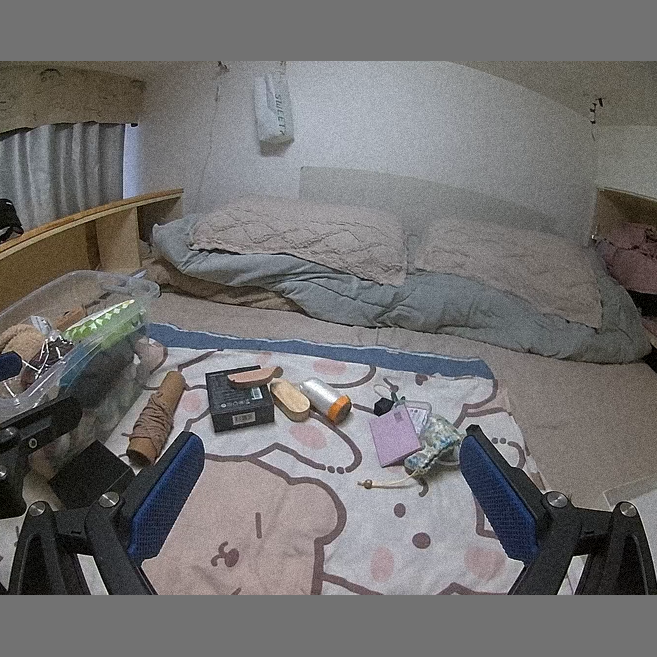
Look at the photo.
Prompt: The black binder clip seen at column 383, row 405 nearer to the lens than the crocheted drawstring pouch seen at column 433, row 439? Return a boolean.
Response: false

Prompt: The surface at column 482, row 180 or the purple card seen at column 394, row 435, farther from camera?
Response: The surface at column 482, row 180 is further away.

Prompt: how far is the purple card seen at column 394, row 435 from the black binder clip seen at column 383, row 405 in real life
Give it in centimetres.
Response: roughly 6.7 centimetres

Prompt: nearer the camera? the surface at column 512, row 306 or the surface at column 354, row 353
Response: That's the surface at column 354, row 353.

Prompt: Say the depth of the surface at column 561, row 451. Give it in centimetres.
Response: 40.2 centimetres or so.

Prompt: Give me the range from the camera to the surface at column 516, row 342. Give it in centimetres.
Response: Roughly 74.0 centimetres from the viewpoint.

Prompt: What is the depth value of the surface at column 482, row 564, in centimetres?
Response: About 24.1 centimetres from the camera.

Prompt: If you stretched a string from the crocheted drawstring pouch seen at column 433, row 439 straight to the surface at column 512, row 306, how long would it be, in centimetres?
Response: About 59.9 centimetres apart.

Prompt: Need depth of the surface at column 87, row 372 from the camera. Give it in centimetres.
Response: Its depth is about 33.8 centimetres.

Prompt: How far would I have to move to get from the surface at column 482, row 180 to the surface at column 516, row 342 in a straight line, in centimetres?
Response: About 74.5 centimetres apart.

